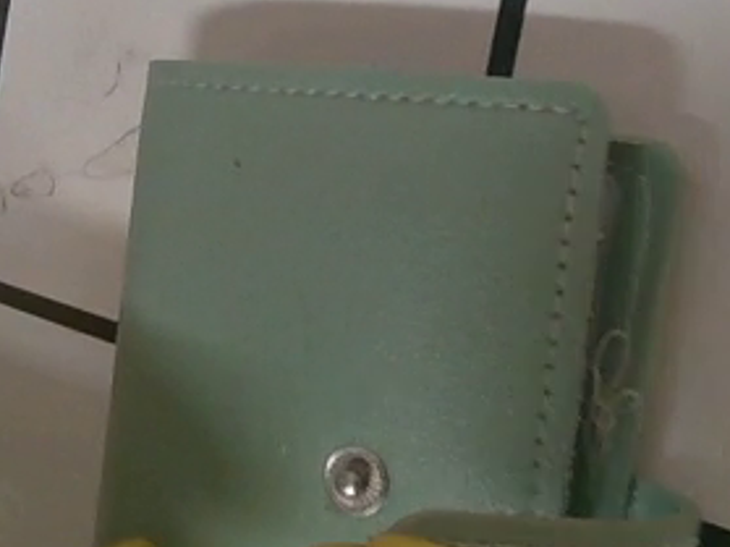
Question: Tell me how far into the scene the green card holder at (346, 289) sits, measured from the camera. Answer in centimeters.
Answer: 13 cm.

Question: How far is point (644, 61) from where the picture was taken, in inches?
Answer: Its depth is about 5 in.

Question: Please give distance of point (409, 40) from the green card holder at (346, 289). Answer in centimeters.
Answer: About 4 cm.

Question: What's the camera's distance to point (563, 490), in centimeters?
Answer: Roughly 12 cm from the viewpoint.

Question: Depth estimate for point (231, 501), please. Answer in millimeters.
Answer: Maybe 141 mm.

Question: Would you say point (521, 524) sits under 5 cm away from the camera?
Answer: no

